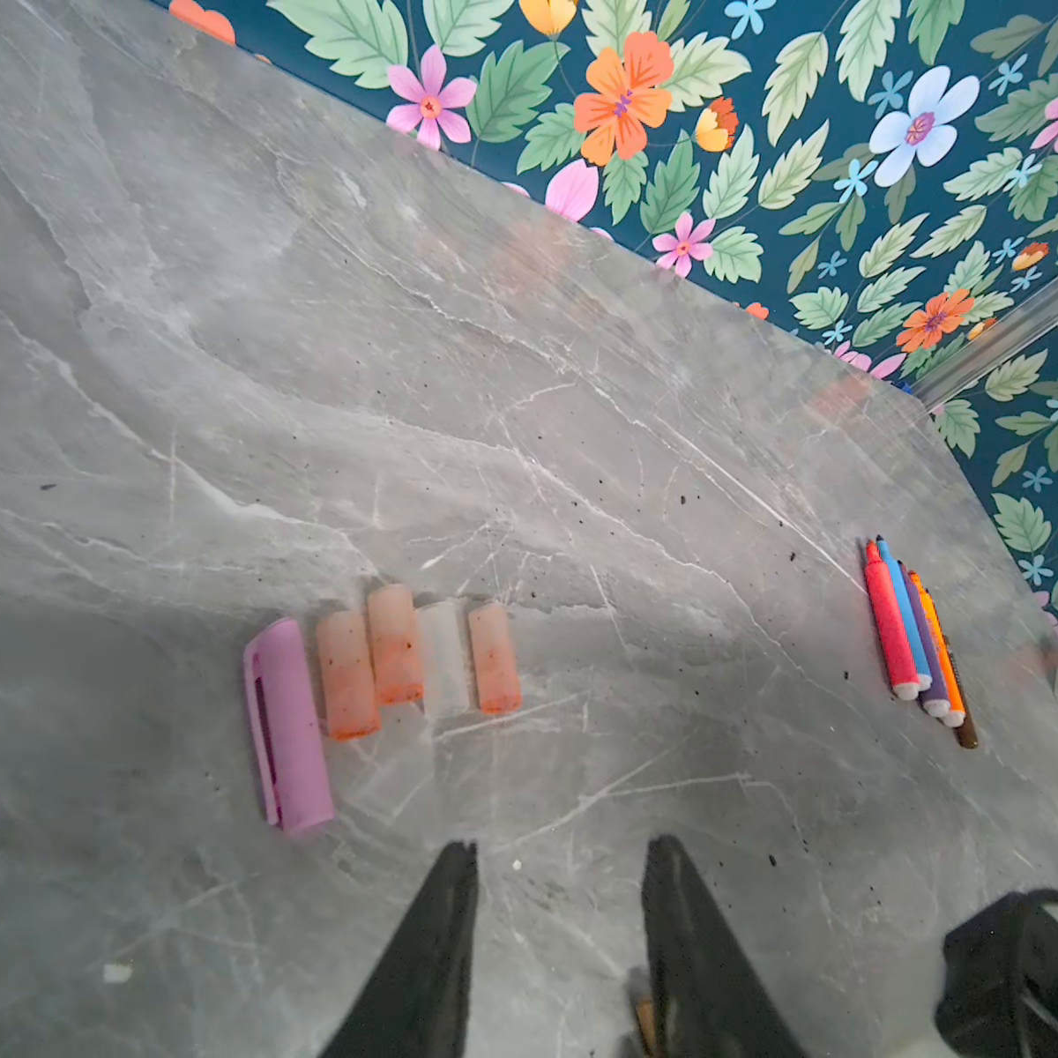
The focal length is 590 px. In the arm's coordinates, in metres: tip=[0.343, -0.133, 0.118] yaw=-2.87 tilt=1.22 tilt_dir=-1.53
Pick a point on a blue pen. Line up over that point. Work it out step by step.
Blue pen: pixel (897, 575)
Spot straight below the gripper: (355, 957)
Gap right in the picture ≈ 0.348 m
Gap up in the picture ≈ 0.236 m
Picture right, in the arm's axes = (cos(yaw), sin(yaw)) = (cos(-2.87), sin(-2.87)) = (-0.963, -0.268)
Picture up, in the arm's axes = (-sin(yaw), cos(yaw)) = (0.268, -0.963)
Move = gap right * picture right + gap up * picture up = 0.348 * (-0.963, -0.268) + 0.236 * (0.268, -0.963) = (-0.272, -0.321) m
Goal = tip + move = (0.343, -0.133) + (-0.272, -0.321) = (0.071, -0.454) m
Length of the move = sqrt((-0.272)^2 + (-0.321)^2) = 0.421 m
Lined up already (within 0.02 m)? 0.421 >= 0.02, so no
